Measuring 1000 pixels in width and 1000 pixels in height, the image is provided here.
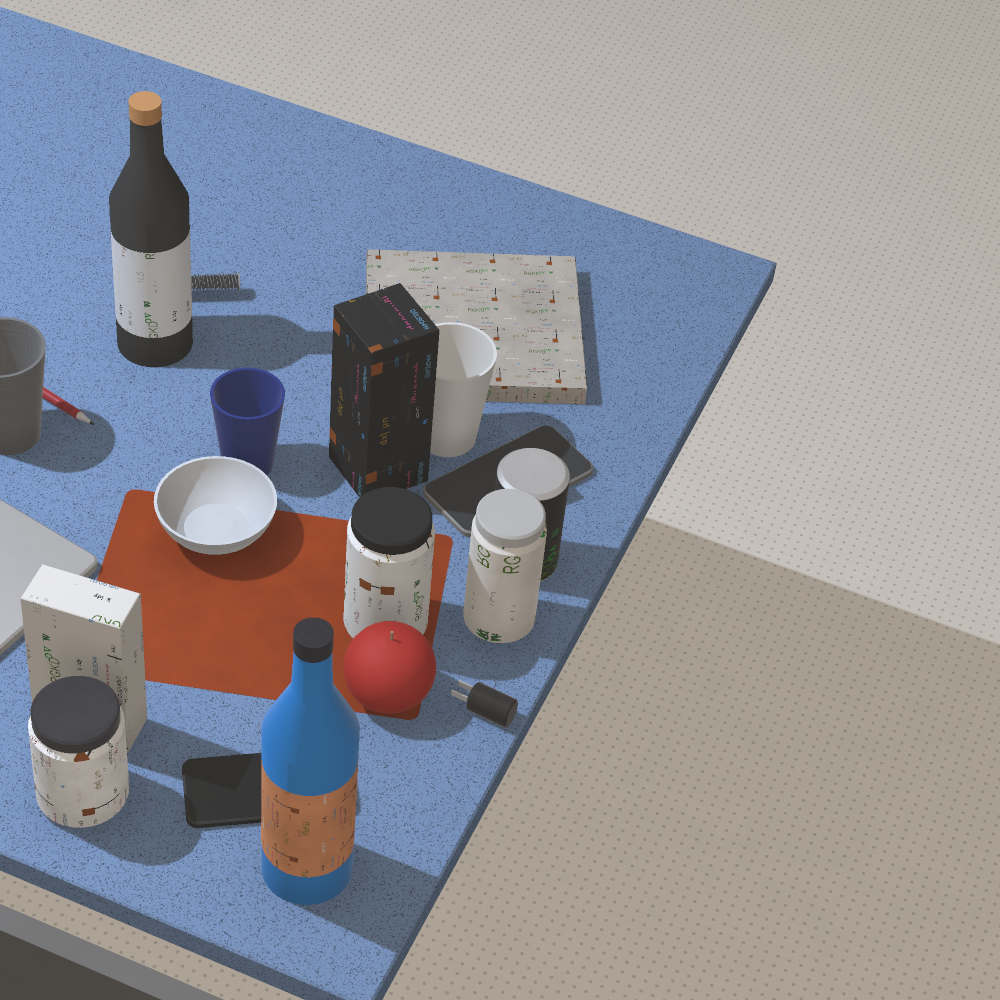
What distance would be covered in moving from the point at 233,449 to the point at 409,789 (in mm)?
398

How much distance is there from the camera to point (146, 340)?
7.592 feet

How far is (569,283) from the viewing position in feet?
8.01

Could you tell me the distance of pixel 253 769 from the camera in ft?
6.55

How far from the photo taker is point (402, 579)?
80.04 inches

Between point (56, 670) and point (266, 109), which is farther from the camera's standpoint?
point (266, 109)

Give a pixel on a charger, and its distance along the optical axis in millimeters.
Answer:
[488, 703], 2044 millimeters

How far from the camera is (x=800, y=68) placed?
433.2 centimetres

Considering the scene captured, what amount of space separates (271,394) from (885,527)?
5.061 ft

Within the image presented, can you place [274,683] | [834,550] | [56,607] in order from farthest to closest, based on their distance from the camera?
[834,550] > [274,683] > [56,607]

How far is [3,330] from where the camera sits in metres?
2.21

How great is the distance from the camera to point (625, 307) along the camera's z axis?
245.7 cm

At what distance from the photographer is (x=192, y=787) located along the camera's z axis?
6.490ft

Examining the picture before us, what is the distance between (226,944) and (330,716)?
0.799 ft

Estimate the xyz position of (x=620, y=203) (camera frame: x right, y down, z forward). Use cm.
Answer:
(20.8, -51.1, 401.8)

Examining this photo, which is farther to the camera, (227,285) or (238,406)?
(227,285)

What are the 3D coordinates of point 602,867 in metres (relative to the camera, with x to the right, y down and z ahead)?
(0.135, 0.483, 3.062)

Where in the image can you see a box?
[86, 638]

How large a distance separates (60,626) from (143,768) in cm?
16.3
